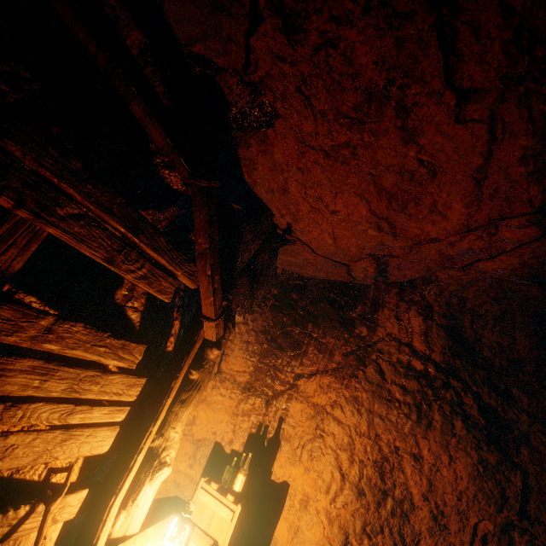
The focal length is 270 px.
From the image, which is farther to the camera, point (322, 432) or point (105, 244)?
point (322, 432)

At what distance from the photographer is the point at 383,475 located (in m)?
3.61

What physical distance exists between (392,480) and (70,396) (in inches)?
153

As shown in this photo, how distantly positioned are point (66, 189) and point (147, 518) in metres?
4.79

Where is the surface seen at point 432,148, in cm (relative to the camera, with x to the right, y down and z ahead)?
(117, -92, 200)

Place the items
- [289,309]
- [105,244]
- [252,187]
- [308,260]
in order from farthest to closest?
1. [289,309]
2. [308,260]
3. [252,187]
4. [105,244]

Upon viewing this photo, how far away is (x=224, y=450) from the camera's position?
177 inches

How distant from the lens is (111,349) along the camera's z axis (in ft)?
7.77

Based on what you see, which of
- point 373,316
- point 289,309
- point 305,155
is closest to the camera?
point 305,155

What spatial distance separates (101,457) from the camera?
2.71m

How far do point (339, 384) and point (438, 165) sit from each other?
3318mm

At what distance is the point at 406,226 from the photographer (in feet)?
9.67

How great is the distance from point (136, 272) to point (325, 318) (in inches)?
136

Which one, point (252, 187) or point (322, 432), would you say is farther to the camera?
point (322, 432)

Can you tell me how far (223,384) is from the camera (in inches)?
189

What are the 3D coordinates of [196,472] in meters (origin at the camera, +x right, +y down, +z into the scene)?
(-1.24, 3.24, 4.44)

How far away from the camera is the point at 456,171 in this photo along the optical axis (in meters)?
2.09

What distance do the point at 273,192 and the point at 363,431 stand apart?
11.5ft

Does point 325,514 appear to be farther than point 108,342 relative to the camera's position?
Yes

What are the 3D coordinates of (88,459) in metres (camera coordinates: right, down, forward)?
(-1.74, 1.76, 2.58)

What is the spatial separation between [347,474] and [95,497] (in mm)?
2946

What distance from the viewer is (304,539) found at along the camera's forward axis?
349 cm

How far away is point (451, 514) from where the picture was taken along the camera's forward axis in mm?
3375
